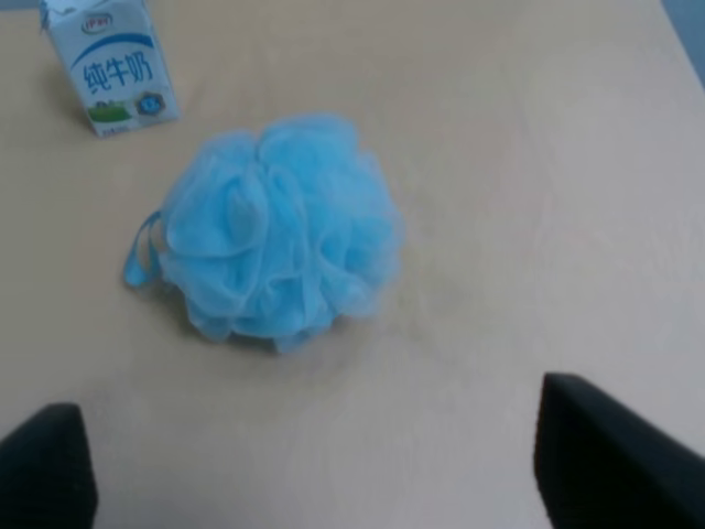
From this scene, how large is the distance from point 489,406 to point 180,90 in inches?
13.22

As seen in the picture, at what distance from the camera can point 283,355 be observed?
16.13 inches

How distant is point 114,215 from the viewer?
46.7 centimetres

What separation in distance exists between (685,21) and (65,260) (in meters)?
0.52

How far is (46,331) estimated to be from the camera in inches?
16.60

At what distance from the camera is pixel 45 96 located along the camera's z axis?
52.8 cm

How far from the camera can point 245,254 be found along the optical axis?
0.35 m

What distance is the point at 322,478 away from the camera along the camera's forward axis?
0.37 metres

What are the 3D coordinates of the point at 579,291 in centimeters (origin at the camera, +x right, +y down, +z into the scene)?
(14.0, 0.8, 42.9)

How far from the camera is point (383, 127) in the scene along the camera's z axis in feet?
1.66

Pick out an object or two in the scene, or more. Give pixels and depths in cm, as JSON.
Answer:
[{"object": "pouf", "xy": [282, 230], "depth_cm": 34.1}]

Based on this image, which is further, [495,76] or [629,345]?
[495,76]

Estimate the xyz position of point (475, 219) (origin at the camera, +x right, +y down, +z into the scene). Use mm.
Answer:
(79, -40, 459)

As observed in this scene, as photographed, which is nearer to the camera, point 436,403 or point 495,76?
point 436,403

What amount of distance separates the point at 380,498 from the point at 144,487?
5.05 inches

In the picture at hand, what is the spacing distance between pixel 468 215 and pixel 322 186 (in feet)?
0.47

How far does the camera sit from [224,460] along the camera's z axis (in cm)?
37.8
